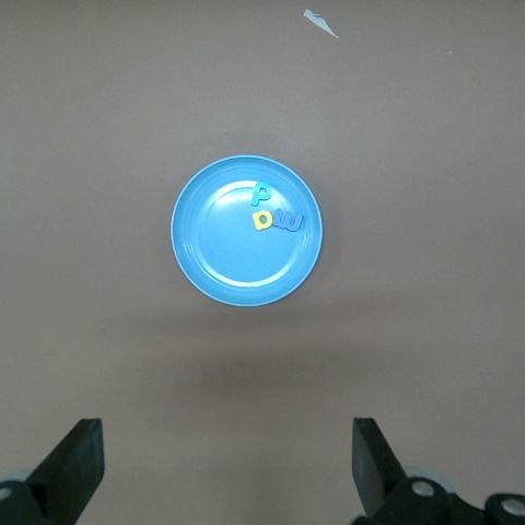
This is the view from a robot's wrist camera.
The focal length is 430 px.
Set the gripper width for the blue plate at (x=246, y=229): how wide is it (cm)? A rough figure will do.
20 centimeters

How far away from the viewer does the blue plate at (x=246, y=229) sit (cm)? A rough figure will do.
57 centimeters

